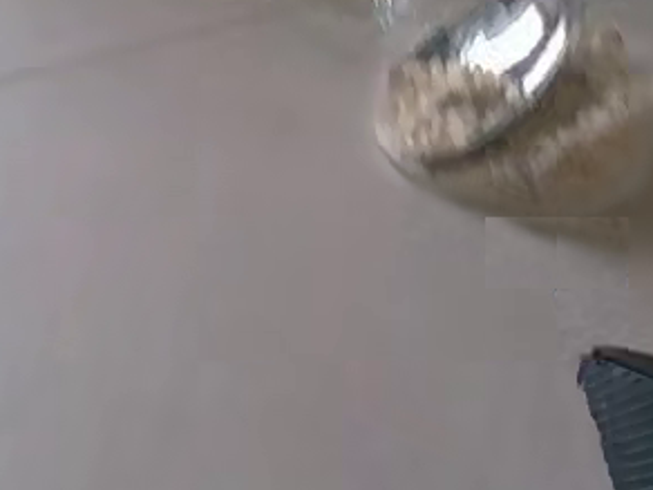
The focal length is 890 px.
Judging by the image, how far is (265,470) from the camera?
0.489 ft

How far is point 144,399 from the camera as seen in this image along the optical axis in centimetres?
15.8

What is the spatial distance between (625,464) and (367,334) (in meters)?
0.08

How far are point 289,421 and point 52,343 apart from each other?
4.9 cm

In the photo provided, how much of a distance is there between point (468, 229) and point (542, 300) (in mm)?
27

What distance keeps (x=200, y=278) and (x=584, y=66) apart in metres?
0.10

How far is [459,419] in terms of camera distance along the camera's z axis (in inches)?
6.38

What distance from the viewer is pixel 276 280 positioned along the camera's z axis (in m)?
0.19

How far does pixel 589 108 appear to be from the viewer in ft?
0.69

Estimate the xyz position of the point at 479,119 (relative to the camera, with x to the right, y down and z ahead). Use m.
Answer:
(0.034, -0.028, 0.213)

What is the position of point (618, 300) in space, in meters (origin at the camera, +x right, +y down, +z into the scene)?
(0.061, 0.012, 0.195)

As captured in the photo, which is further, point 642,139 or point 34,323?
point 642,139

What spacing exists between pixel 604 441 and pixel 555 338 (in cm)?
8.1

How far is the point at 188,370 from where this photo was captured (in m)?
0.16

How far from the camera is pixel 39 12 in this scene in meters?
0.27

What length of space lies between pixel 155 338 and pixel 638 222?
0.380 ft

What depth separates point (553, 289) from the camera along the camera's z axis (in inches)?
7.75

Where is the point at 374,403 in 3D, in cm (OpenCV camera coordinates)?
(0.9, 2.9, 16.4)

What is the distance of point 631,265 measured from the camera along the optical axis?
0.20 m
